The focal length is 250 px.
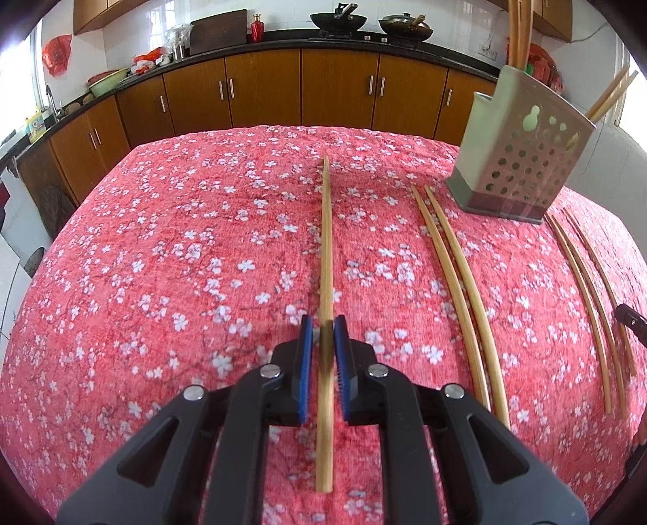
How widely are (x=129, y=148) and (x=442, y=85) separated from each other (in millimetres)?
1916

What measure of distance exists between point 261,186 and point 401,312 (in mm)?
158

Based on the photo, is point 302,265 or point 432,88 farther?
point 432,88

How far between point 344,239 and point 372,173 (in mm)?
98

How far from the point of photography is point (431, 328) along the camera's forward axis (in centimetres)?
13.1

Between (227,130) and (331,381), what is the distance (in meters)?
0.34

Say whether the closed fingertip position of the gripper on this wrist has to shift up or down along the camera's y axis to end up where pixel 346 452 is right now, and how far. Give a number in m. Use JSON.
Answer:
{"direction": "down", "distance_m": 0.052}

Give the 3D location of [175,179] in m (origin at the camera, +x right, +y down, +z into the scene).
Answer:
(-0.159, -0.091, 0.223)

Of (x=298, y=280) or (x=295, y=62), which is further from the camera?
(x=295, y=62)

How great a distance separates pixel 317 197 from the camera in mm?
201

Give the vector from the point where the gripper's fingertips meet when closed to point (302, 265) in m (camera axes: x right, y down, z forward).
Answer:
(-0.013, -0.034, 0.026)

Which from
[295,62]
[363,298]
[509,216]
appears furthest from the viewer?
[295,62]

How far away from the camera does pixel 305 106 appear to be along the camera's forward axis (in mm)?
1099

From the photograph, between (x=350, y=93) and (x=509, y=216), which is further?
(x=350, y=93)

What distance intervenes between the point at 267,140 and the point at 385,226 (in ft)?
0.63

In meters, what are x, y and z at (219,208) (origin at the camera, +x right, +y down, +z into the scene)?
(-0.086, -0.046, 0.192)

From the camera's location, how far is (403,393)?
0.215ft

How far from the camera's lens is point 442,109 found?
1.06 m

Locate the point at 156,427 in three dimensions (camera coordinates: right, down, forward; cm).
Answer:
(-4.7, 4.6, 4.6)

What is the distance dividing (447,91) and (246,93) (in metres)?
1.06

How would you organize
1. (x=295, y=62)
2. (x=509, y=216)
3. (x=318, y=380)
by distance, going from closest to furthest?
1. (x=318, y=380)
2. (x=509, y=216)
3. (x=295, y=62)

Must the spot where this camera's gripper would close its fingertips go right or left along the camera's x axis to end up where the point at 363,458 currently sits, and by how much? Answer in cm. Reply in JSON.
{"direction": "right", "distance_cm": 1.9}

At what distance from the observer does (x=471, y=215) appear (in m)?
0.20

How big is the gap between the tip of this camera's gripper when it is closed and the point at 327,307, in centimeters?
1.2

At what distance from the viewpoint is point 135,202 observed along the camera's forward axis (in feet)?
0.66

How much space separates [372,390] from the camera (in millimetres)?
73

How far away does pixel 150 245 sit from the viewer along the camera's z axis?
0.16m
